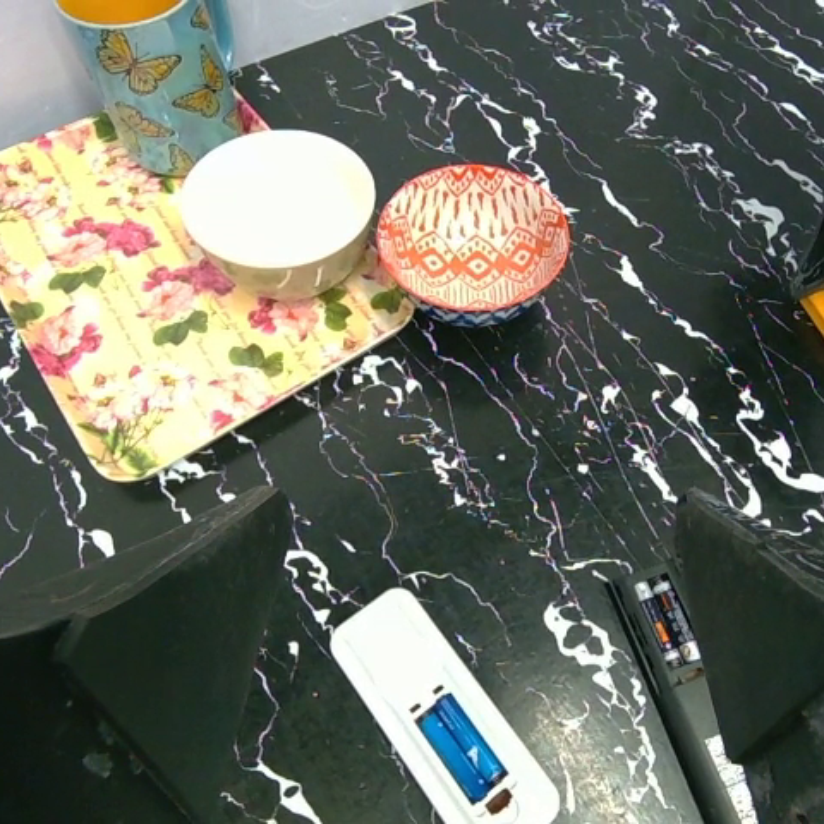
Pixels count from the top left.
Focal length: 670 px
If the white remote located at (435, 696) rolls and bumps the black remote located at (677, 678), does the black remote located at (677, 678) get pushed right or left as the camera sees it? right
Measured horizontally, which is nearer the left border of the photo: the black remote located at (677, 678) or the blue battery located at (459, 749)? the blue battery
